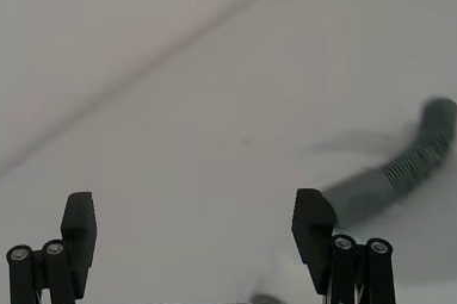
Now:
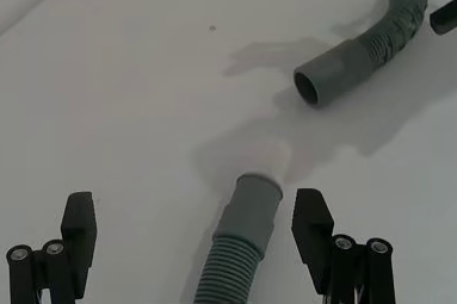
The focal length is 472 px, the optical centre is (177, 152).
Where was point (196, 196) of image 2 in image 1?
out of view
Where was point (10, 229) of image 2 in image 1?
out of view
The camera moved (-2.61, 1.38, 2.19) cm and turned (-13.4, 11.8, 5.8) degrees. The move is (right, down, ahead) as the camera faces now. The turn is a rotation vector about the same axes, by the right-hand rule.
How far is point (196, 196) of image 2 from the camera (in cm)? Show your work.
Match in image 1: out of view, so can't triangulate
Estimated depth: about 27.8 cm
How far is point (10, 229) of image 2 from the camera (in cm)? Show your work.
Match in image 1: out of view, so can't triangulate
Estimated depth: about 26.9 cm
